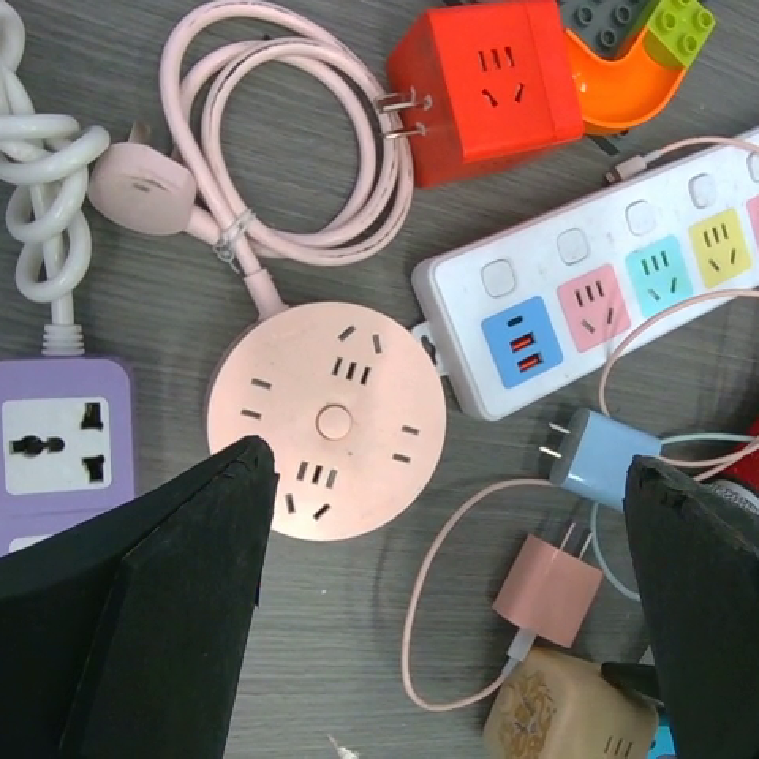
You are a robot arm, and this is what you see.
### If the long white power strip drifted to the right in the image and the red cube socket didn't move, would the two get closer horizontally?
no

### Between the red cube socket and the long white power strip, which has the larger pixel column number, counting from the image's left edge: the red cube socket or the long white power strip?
the long white power strip

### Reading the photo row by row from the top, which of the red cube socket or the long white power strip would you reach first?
the red cube socket

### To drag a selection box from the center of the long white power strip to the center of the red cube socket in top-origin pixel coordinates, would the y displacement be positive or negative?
negative

